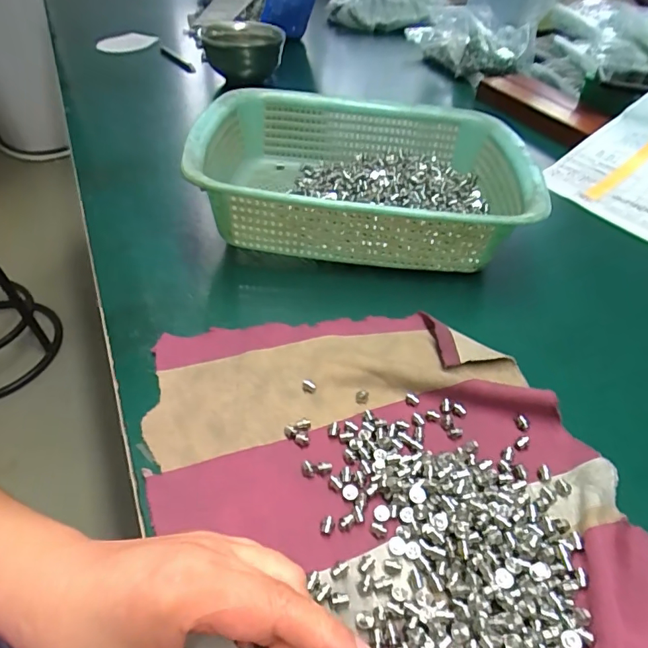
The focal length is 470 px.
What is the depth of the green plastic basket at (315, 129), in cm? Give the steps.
Endpoints: (180, 162), (551, 201)
Physical size ≈ 34.6 cm
Apparent size = √((551 − 180)² + (201 − 162)²) = 373 px
Depth = focal length × physical size / apparent size = 470 × 34.6 / 373 = 43.6 cm
